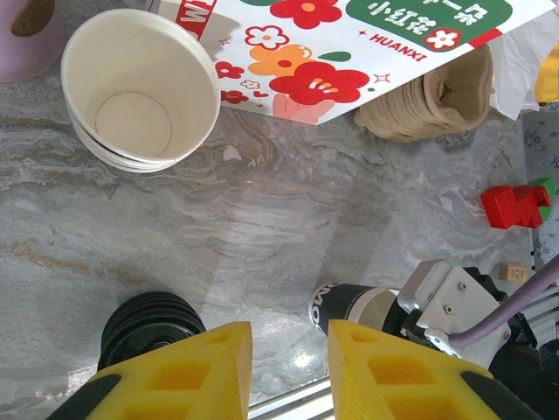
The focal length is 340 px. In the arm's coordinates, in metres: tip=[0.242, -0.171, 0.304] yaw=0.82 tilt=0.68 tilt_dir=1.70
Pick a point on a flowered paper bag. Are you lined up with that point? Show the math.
Flowered paper bag: at (300, 60)
Where the gripper would land if it went straight down: (158, 260)
Offset right in the picture ≈ 0.092 m
Offset up in the picture ≈ 0.169 m
Picture right, in the arm's axes = (cos(yaw), sin(yaw)) = (cos(0.82), sin(0.82)) = (0.682, 0.731)
Picture up, in the arm's axes = (-sin(yaw), cos(yaw)) = (-0.731, 0.682)
Move = offset right × picture right + offset up × picture up = 0.092 × (0.682, 0.731) + 0.169 × (-0.731, 0.682) = (-0.061, 0.183) m
Goal = tip + move = (0.242, -0.171) + (-0.061, 0.183) = (0.181, 0.012) m
Distance to move = √((-0.061)² + 0.183²) = 0.193 m
Lined up (within 0.02 m)? 0.193 ≥ 0.02, so no
